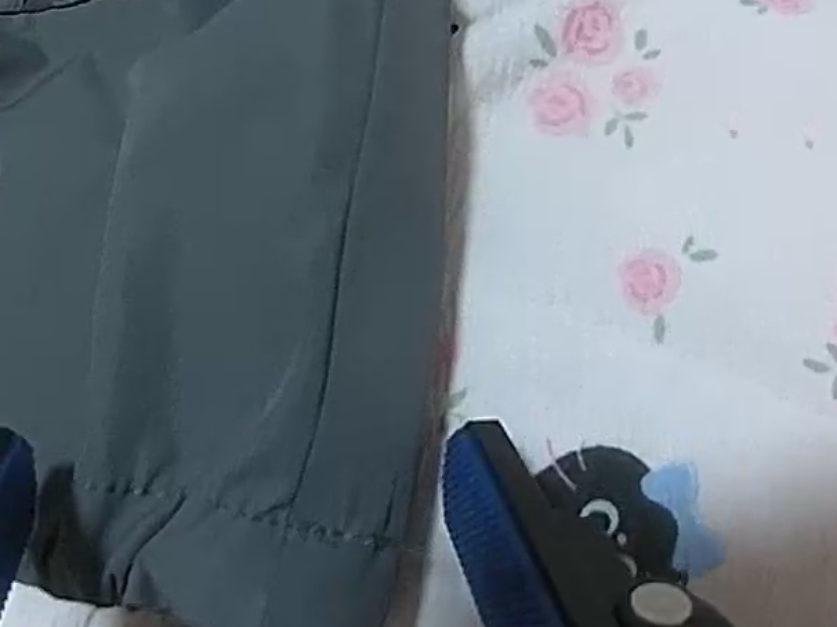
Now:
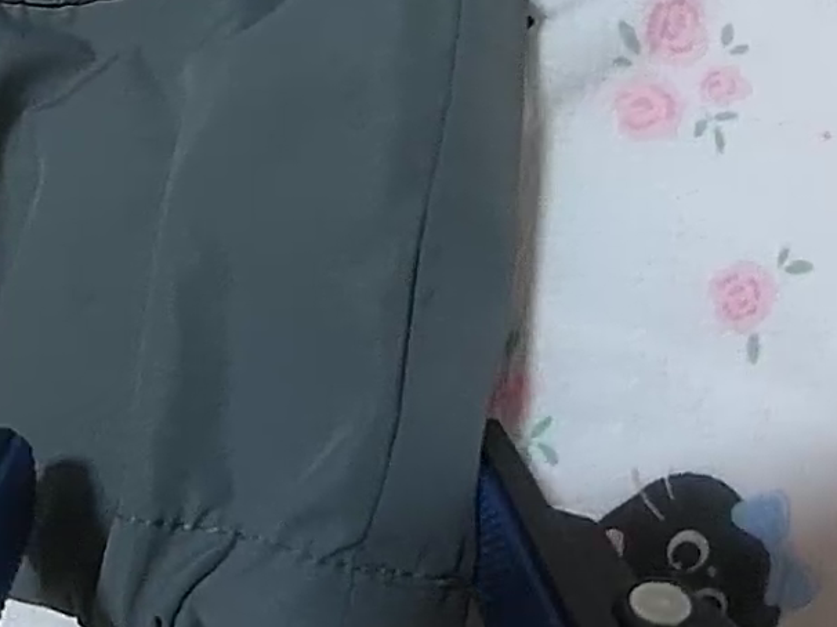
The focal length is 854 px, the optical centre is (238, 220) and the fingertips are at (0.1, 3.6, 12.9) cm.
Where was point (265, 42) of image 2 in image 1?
[206, 46]
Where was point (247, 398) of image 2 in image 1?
[182, 371]
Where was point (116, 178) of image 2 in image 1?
[66, 174]
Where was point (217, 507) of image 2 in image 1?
[164, 471]
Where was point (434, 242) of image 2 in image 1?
[360, 220]
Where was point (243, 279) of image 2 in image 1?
[179, 264]
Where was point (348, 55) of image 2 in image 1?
[281, 58]
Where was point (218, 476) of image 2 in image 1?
[165, 442]
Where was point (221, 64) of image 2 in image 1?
[167, 67]
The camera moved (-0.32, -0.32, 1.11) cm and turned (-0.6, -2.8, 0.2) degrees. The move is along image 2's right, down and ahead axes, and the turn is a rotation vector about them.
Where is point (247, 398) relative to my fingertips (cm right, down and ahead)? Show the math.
Match in image 1: (182, 371)
Lens distortion: small
Without the rotation = (182, 371) rotated by (0.6, 2.8, -0.2) degrees = (224, 362)
Disparity in y = 362 − 398 = -36 px
Pixels from centre = 362 − 220 = 142 px
Depth = (focal length × move down − pixels from centre × move ahead) / disparity = (854 × (-0.32) − 142 × 1.11) / (-36) = (-273.28 − 157.62) / (-36) = -430.9 / (-36) = 12.0 cm
Right of the camera = (x − centre x) × depth / focal length = (247 − 238) × 12.0 / 854 = 0.1 cm
Down from the camera = (y − centre y) × depth / focal length = (398 − 220) × 12.0 / 854 = 2.5 cm
Offset = (right, down, depth) − fingertips = (0.1, 2.5, 12.0) − (0.1, 3.6, 12.9) = (0.0, -1.1, -0.9) cm
Is that point where the fingertips would close? maybe
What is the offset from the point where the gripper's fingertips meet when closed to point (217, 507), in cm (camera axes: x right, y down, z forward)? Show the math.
Match in image 1: (164, 471)
Lens distortion: small
Without the rotation = (164, 471) rotated by (0.6, 2.8, -0.2) degrees = (207, 461)
Disparity in y = 461 − 507 = -46 px
Pixels from centre = 461 − 220 = 241 px
Depth = (focal length × move down − pixels from centre × move ahead) / disparity = (854 × (-0.32) − 241 × 1.11) / (-46) = (-273.28 − 267.51) / (-46) = -540.79 / (-46) = 11.8 cm
Right of the camera = (x − centre x) × depth / focal length = (217 − 238) × 11.8 / 854 = -0.3 cm
Down from the camera = (y − centre y) × depth / focal length = (507 − 220) × 11.8 / 854 = 4.0 cm
Offset = (right, down, depth) − fingertips = (-0.3, 4.0, 11.8) − (0.1, 3.6, 12.9) = (-0.4, 0.4, -1.1) cm
Is that point where the fingertips would close? yes
